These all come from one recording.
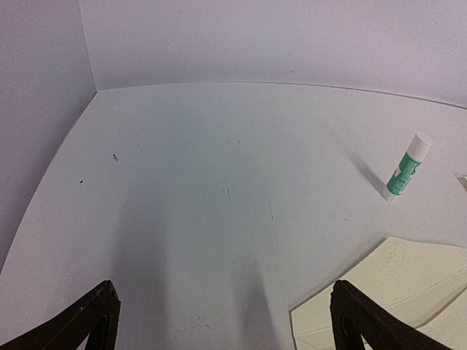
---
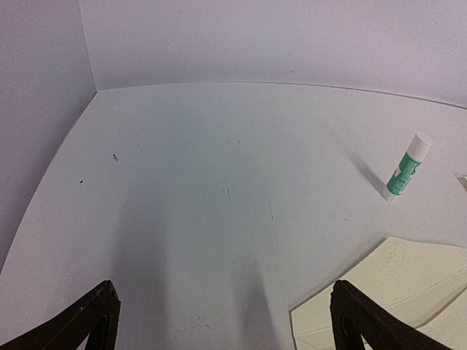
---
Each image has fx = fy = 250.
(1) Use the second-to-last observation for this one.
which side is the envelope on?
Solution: Right
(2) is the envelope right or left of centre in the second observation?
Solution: Right
